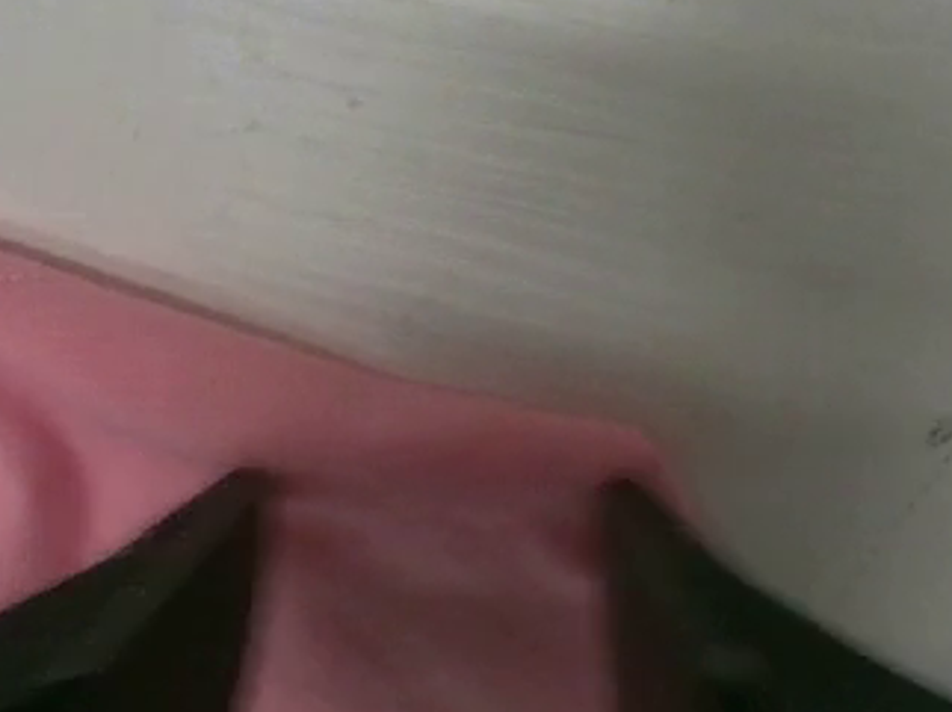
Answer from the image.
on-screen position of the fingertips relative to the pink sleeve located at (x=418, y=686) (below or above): Above.
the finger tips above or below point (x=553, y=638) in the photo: Above.
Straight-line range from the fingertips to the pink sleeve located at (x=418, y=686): 3.2 centimeters.
